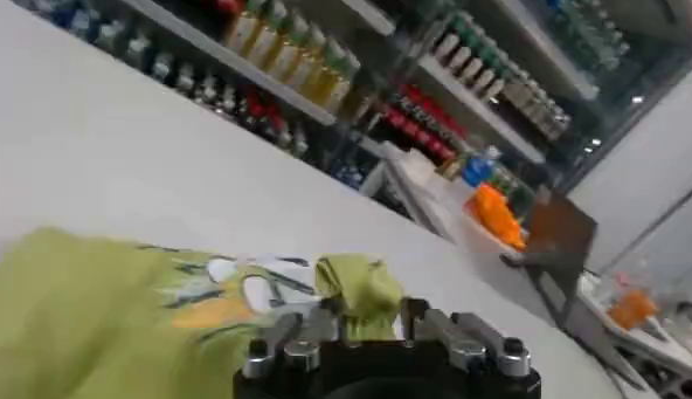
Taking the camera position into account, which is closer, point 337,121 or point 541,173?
point 337,121

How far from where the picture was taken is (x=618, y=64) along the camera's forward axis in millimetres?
1700

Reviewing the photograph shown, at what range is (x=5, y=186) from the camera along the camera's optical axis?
250mm

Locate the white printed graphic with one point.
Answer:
(258, 295)

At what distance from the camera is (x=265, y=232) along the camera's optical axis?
1.318 feet

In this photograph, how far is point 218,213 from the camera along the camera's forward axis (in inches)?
14.76

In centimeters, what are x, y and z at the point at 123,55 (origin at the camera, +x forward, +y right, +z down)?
(108.5, -62.6, -40.4)

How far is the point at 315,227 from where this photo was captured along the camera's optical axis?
477 mm

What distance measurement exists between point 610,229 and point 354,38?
201.9cm

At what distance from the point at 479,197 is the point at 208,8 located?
993mm

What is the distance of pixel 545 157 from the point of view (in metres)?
1.84

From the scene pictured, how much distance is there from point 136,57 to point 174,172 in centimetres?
90.3

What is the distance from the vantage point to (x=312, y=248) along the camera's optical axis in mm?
435

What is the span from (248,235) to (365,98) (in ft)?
3.18

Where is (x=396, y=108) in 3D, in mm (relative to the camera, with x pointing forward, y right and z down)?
(1430, 188, -336)

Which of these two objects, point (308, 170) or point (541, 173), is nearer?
point (308, 170)

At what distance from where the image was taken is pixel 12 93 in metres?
0.32

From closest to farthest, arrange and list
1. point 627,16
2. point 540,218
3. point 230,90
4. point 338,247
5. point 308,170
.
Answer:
point 338,247, point 308,170, point 540,218, point 230,90, point 627,16
